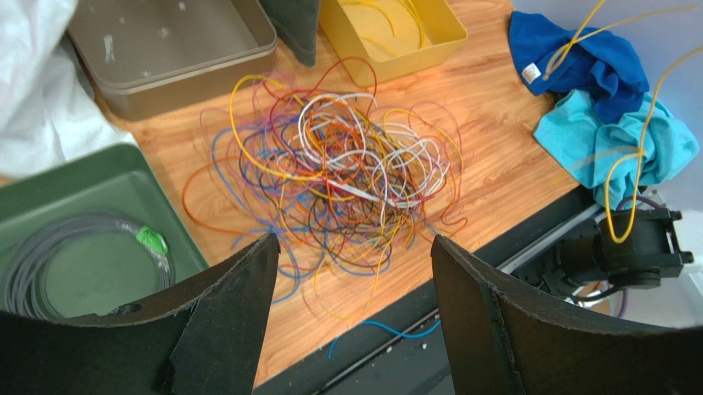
From the fingertips, how far forward (along the gripper axis) is the green tray at x=99, y=185 (centimeters)? Leave out the unit.
Answer:
14.2
From the fingertips, how far forward (along the gripper axis) is the grey coil at x=21, y=267 (centimeters)? Leave out the unit.
Answer:
6.3
How should I move, left or right, to get my gripper in line with the grey coil at x=21, y=267?
Answer:
left
So is the green tray at x=99, y=185 left of the fingers, or right of them?
Answer:
left
